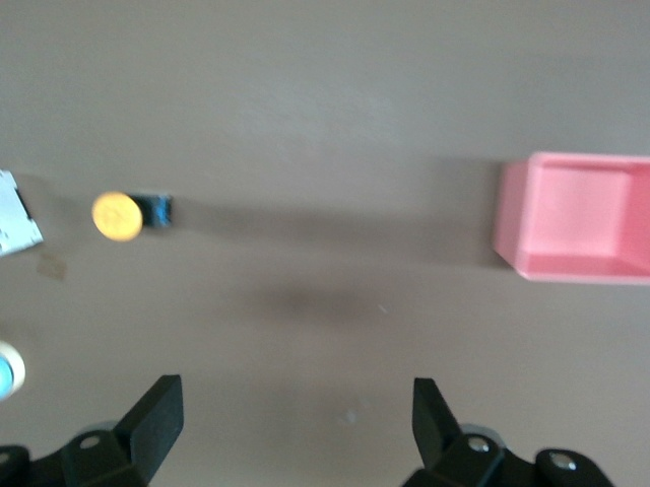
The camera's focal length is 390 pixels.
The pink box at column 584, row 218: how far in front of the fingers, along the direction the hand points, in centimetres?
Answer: ~25.1 cm
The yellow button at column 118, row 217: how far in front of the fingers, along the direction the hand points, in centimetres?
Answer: ~17.0 cm
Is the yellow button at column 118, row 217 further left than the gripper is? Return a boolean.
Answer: true
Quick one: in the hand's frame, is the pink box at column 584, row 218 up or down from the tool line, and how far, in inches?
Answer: up 2.3 in
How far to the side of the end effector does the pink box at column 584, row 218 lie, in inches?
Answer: right 11.1 in
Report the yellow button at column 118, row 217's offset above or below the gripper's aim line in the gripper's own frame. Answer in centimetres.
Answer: up 6.3 cm
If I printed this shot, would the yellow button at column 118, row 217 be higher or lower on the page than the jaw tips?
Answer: higher
